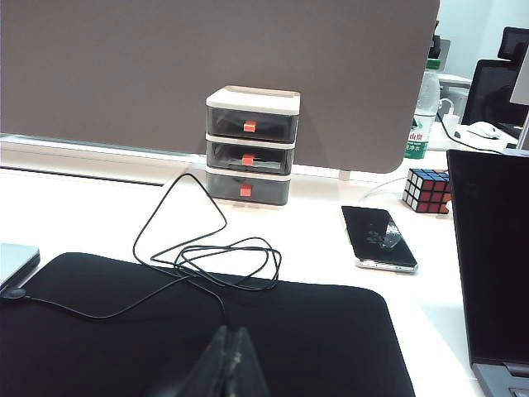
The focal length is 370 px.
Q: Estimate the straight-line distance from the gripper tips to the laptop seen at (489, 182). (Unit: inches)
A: About 12.6 in straight-line.
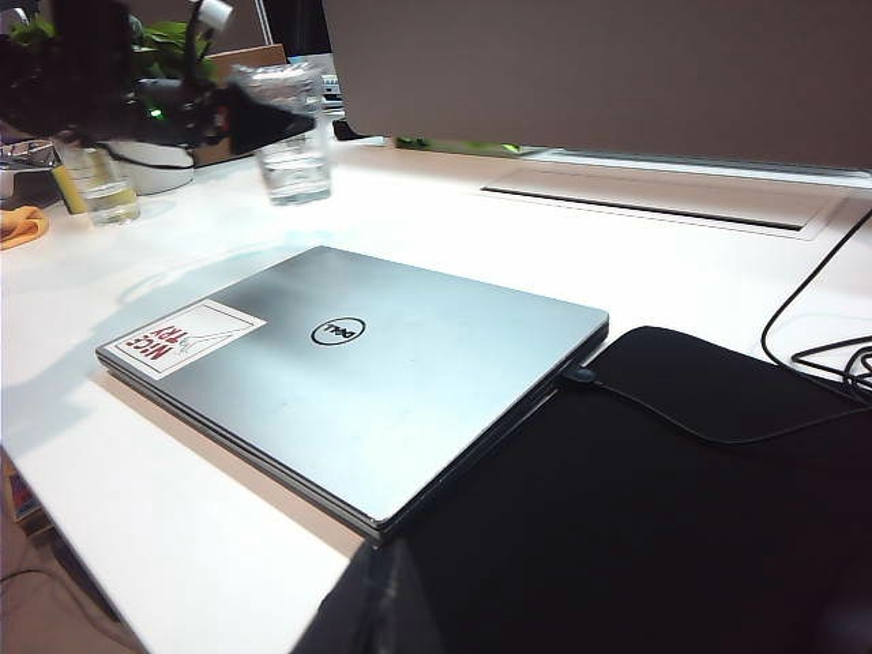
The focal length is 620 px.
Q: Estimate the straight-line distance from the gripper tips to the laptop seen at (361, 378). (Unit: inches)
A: About 11.9 in straight-line.
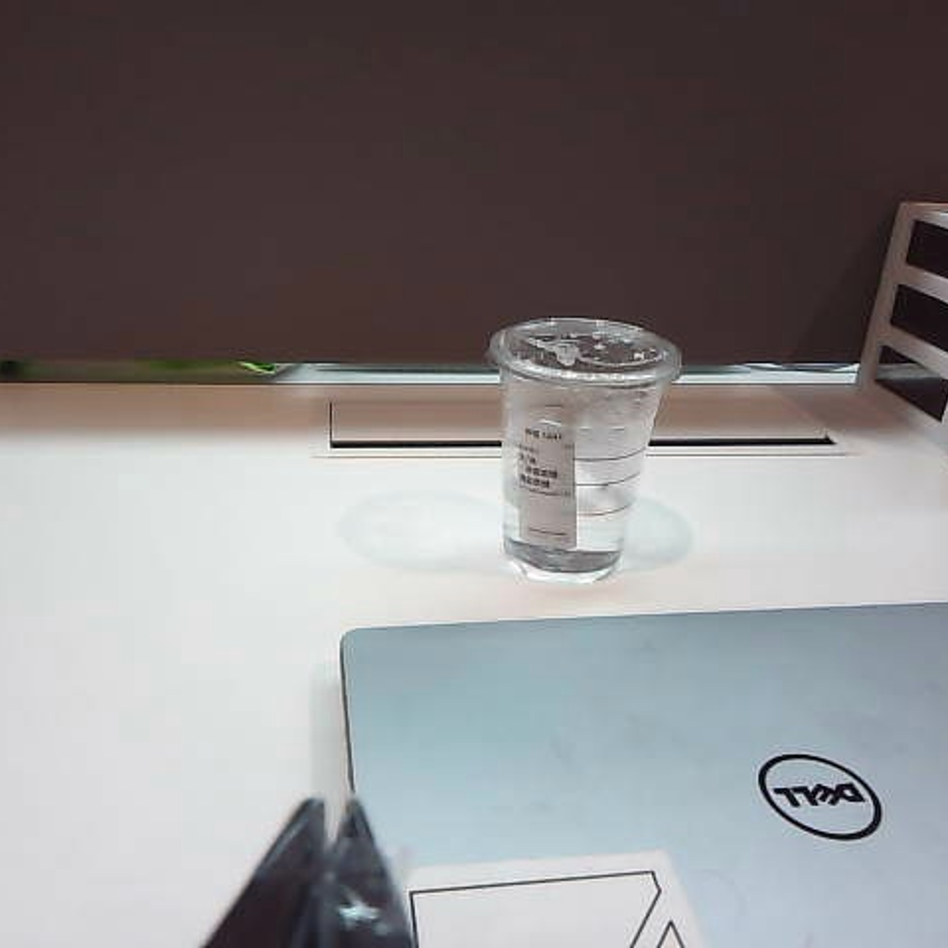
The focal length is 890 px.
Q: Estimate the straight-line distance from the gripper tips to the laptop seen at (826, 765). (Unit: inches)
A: About 11.3 in straight-line.
